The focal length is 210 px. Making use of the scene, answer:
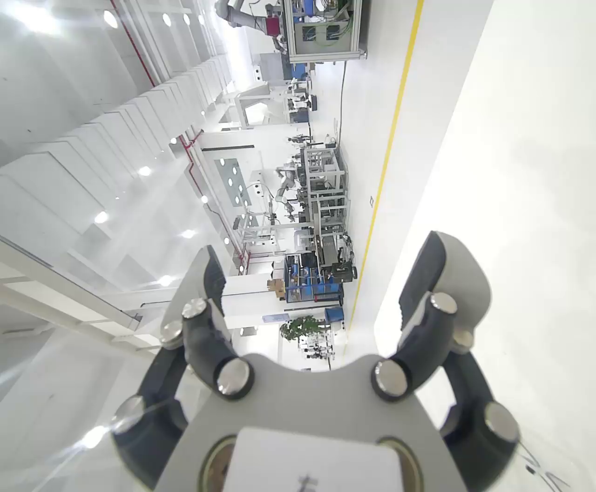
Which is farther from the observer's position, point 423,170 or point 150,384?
point 423,170

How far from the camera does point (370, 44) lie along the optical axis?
2.258 m

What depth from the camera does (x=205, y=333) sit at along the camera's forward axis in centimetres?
7.2

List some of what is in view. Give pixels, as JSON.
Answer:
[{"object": "zip ties", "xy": [543, 468]}]

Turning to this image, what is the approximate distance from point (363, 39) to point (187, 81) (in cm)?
345.8

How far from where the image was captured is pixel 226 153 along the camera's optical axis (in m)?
5.872

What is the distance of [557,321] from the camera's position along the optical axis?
0.195 meters

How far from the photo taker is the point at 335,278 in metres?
4.477

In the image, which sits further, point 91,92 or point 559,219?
point 91,92

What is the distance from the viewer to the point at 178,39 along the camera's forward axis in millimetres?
3869

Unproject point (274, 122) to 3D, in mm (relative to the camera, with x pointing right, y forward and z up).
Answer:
(-1139, 5605, 2912)

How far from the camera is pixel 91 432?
10.444ft

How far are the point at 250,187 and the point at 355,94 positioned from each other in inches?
161.15

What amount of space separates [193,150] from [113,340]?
4.592 meters

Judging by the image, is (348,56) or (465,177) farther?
(348,56)

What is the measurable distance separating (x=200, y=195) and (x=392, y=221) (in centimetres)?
529.7

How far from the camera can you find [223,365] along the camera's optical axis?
0.209ft

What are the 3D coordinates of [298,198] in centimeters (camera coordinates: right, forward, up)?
(-37.8, 443.7, 67.8)
